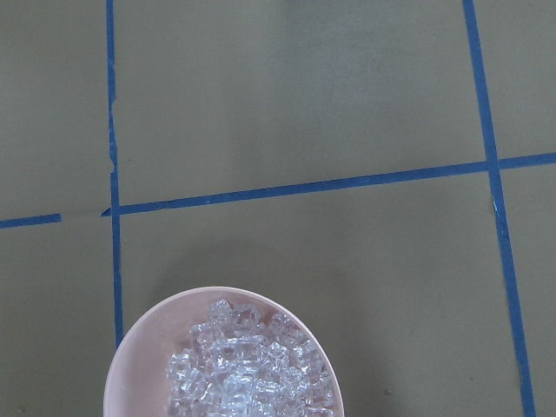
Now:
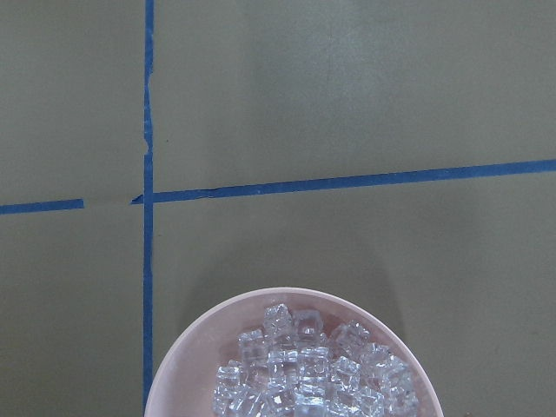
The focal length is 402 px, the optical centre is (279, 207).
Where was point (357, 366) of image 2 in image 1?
[285, 349]
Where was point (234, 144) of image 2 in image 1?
[187, 161]
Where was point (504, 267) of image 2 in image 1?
[417, 260]
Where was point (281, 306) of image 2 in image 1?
[222, 301]
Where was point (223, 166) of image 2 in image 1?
[178, 180]
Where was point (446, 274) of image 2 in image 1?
[368, 269]
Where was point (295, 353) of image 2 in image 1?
[235, 340]
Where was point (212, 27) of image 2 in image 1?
[165, 56]
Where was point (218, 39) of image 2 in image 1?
[170, 67]
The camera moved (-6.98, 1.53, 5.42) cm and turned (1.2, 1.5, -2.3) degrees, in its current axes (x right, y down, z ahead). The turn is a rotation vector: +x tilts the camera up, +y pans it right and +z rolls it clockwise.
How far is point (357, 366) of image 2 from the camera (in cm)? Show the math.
Same point in image 1: (285, 349)
Lens distortion: small
Without the rotation = (285, 349) rotated by (-1.2, -1.5, 2.3) degrees = (269, 358)
Shift in x = 269 - 357 = -88 px
Pixels from centre = 269 - 279 = -10 px
Depth = (focal length × move right - pixels from centre × move ahead) / shift = (402 × (-6.98) - (-10) × 5.42) / (-88) = (-2805.96 - (-54.2)) / (-88) = -2751.76 / (-88) = 31.3 cm
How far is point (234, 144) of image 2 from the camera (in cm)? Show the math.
Same point in image 1: (187, 161)
Lens distortion: small
Without the rotation = (187, 161) rotated by (-1.2, -1.5, 2.3) degrees = (178, 165)
Shift in x = 178 - 234 = -56 px
Pixels from centre = 178 - 279 = -101 px
Depth = (focal length × move right - pixels from centre × move ahead) / shift = (402 × (-6.98) - (-101) × 5.42) / (-56) = (-2805.96 - (-547.42)) / (-56) = -2258.54 / (-56) = 40.3 cm
